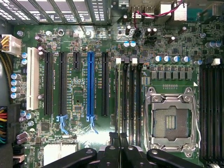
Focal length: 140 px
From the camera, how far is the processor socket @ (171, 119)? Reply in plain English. The distance from the camera to the processor socket @ (171, 119) is 19.8 cm.
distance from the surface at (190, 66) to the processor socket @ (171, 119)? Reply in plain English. The vector from the surface at (190, 66) to the processor socket @ (171, 119) has a length of 8.2 cm.
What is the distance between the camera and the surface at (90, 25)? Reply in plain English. In this image, the depth of the surface at (90, 25) is roughly 20.2 cm.
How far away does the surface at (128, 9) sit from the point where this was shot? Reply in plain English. The range from the camera to the surface at (128, 9) is 18.7 cm.
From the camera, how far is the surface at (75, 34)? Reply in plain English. The surface at (75, 34) lies at roughly 20.1 cm from the camera.
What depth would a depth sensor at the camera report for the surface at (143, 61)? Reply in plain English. From where the picture was taken, the surface at (143, 61) is about 18.3 cm away.
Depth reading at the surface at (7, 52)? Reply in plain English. Along the camera's viewing axis, the surface at (7, 52) is 17.9 cm out.
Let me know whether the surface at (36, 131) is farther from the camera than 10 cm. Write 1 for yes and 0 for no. 1
